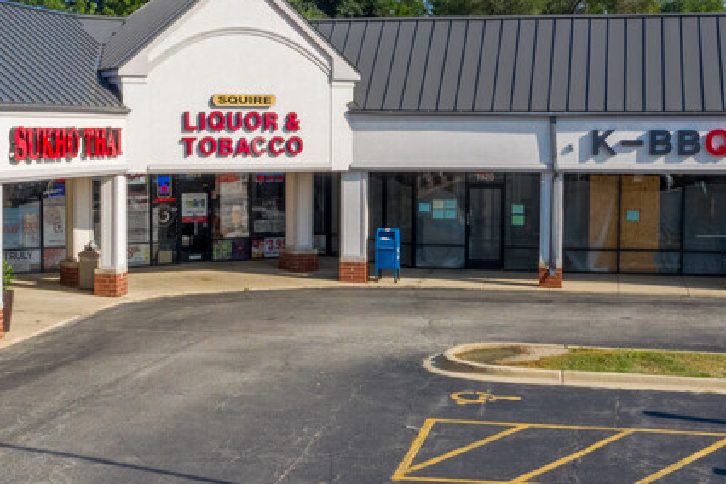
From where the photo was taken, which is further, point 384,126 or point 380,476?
point 384,126

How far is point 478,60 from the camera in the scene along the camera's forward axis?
29.5m

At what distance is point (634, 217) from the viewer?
30214mm

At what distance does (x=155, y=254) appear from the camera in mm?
30478

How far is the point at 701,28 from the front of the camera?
96.8 ft

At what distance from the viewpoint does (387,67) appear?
29631mm

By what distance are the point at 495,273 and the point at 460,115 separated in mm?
5153

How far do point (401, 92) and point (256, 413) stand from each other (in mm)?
14875

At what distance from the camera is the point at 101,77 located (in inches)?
1024

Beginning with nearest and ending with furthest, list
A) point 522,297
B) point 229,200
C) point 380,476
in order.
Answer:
point 380,476
point 522,297
point 229,200

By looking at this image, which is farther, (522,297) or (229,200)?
(229,200)

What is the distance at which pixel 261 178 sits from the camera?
105ft

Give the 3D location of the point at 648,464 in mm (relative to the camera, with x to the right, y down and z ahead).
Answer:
(3631, 2827, 13879)

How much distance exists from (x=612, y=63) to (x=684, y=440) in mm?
16051

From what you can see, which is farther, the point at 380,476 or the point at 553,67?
the point at 553,67

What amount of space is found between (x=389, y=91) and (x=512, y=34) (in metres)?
4.13

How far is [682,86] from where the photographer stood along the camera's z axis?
1105 inches

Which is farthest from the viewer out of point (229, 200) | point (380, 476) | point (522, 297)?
point (229, 200)

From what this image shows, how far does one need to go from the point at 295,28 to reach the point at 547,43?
7.35 metres

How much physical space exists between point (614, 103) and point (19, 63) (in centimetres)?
1517

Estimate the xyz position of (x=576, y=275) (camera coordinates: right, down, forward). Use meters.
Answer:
(6.02, 0.91, 30.23)

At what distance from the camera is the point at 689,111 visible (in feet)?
89.3

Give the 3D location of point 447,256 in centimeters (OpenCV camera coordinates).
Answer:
(247, 40, 3118)
